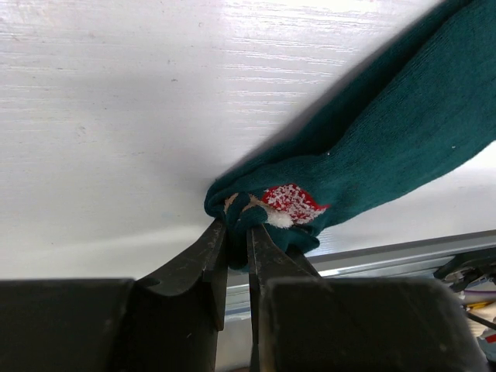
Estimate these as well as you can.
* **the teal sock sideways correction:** Right by 7.4 centimeters.
